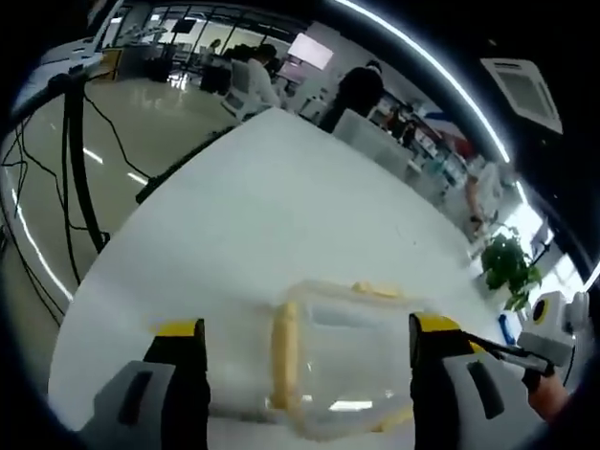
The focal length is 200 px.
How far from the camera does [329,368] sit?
0.483 feet

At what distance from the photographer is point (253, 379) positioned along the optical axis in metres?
0.125

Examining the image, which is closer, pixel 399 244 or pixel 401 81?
pixel 399 244

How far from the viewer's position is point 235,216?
0.245 m

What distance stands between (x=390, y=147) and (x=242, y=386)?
1076 millimetres

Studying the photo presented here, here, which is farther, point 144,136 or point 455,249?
point 144,136

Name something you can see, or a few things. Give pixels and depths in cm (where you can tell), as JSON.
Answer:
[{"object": "yellow latch", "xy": [283, 353], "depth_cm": 14.2}, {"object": "clear food container", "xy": [354, 364]}, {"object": "white worktop", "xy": [281, 206], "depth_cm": 30.5}]

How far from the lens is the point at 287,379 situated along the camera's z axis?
12.4 centimetres

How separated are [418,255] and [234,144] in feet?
1.601

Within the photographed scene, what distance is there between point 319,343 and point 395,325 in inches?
5.27

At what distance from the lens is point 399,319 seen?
245mm

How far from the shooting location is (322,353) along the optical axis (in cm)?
15.7

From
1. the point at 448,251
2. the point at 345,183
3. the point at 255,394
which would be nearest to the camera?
the point at 255,394

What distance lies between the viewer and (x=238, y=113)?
5.176 feet

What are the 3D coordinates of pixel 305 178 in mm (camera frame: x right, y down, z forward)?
(12, -96, 412)

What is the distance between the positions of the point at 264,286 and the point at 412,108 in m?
4.894

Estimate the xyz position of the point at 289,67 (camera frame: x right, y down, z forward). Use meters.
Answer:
(-0.158, -2.037, 2.048)

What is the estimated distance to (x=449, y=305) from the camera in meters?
0.341
